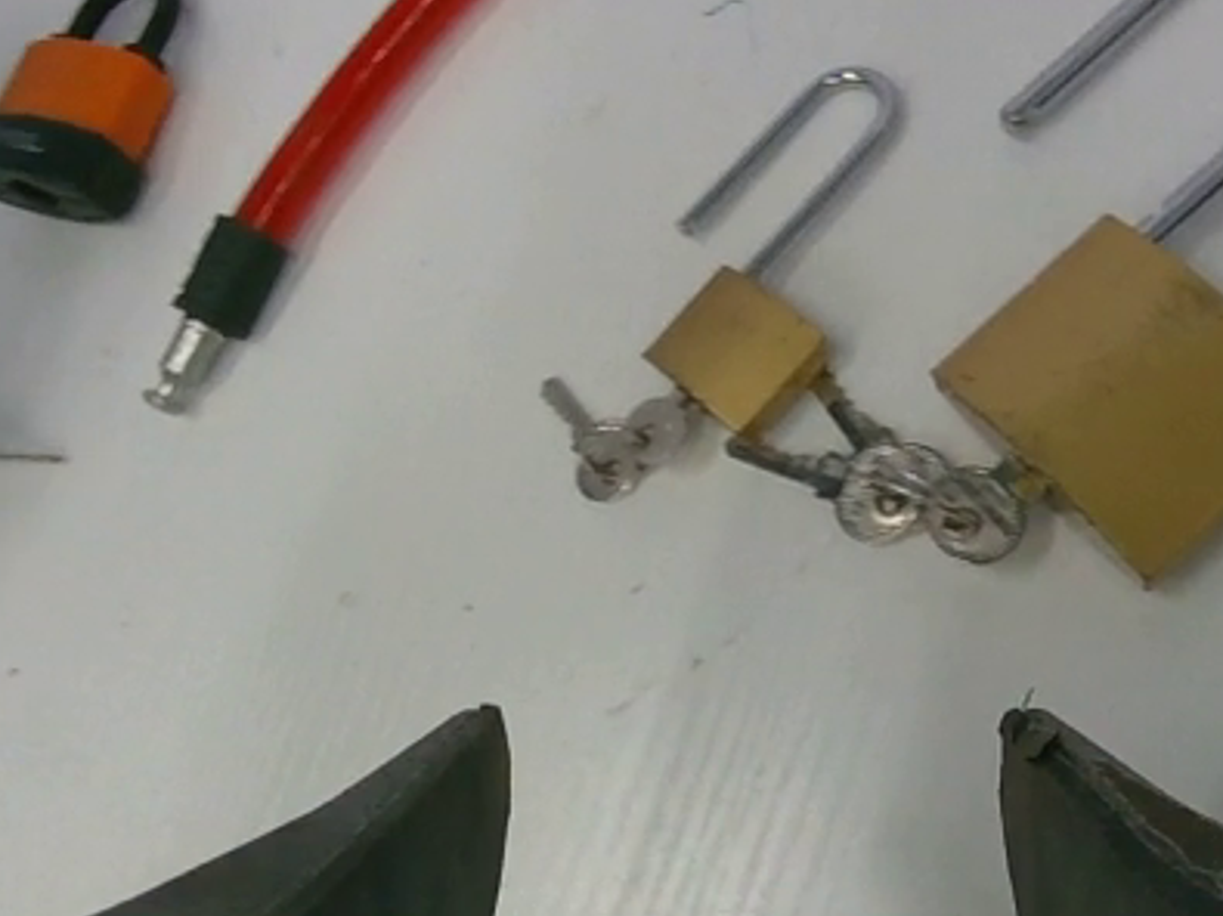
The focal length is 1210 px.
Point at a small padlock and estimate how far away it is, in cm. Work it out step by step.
Location: (63, 143)
Opposite edges: (21, 56), (160, 125)
Size in pixels = √((160 − 21)² + (125 − 56)²) = 155 px
Real size ≈ 3.9 cm
Depth = focal length × real size ÷ size in pixels = 1210 × 3.9 ÷ 155 = 30.4 cm
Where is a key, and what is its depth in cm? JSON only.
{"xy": [605, 450], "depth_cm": 25.4}
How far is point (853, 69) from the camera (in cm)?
25.9
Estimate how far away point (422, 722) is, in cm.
25.6
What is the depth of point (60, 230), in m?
0.322
